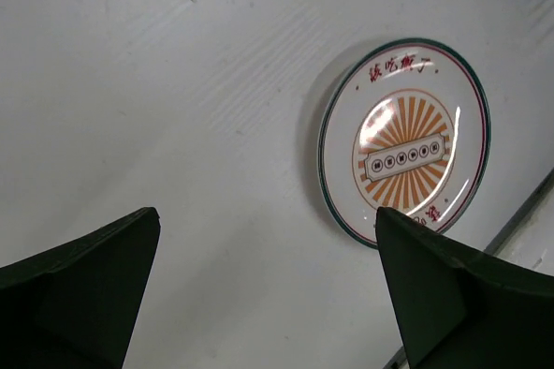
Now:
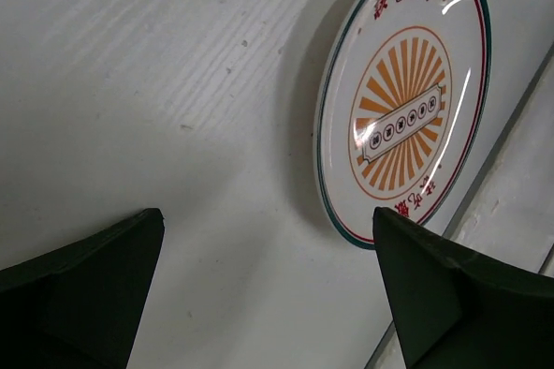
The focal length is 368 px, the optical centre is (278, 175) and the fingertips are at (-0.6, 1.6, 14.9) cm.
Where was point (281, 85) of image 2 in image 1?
[301, 117]
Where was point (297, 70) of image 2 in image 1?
[312, 109]
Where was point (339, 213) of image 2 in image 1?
[341, 212]
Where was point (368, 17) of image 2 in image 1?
[364, 80]
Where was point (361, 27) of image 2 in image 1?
[358, 86]
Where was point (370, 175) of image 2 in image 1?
[373, 191]
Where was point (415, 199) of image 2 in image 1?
[419, 222]
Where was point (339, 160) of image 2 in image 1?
[342, 173]
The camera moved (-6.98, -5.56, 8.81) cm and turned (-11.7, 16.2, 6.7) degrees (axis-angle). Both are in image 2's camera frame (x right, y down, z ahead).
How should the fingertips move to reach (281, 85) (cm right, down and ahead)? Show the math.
In image 1: (301, 117)
Lens distortion: small
Without the rotation = (301, 117) rotated by (11.7, -16.2, -6.7) degrees = (181, 37)
Shift in x = 181 - 281 = -100 px
Pixels from centre = 181 - 278 = -97 px
Depth = (focal length * move right - pixels from centre * move ahead) / shift = (368 * (-6.98) - (-97) * 8.81) / (-100) = (-2568.64 - (-854.57)) / (-100) = -1714.07 / (-100) = 17.1 cm
Right of the camera = (x - centre x) * depth / focal length = (281 - 278) * 17.1 / 368 = 0.1 cm
Down from the camera = (y - centre y) * depth / focal length = (85 - 175) * 17.1 / 368 = -4.2 cm
Offset = (right, down, depth) - fingertips = (0.1, -4.2, 17.1) - (-0.6, 1.6, 14.9) = (0.7, -5.8, 2.2) cm
Between the fingers? no
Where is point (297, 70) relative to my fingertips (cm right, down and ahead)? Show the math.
In image 1: (312, 109)
Lens distortion: small
Without the rotation = (312, 109) rotated by (11.7, -16.2, -6.7) degrees = (192, 28)
Shift in x = 192 - 297 = -105 px
Pixels from centre = 192 - 278 = -86 px
Depth = (focal length * move right - pixels from centre * move ahead) / shift = (368 * (-6.98) - (-86) * 8.81) / (-105) = (-2568.64 - (-757.66)) / (-105) = -1810.98 / (-105) = 17.2 cm
Right of the camera = (x - centre x) * depth / focal length = (297 - 278) * 17.2 / 368 = 0.9 cm
Down from the camera = (y - centre y) * depth / focal length = (70 - 175) * 17.2 / 368 = -4.9 cm
Offset = (right, down, depth) - fingertips = (0.9, -4.9, 17.2) - (-0.6, 1.6, 14.9) = (1.5, -6.5, 2.3) cm
Between the fingers? no
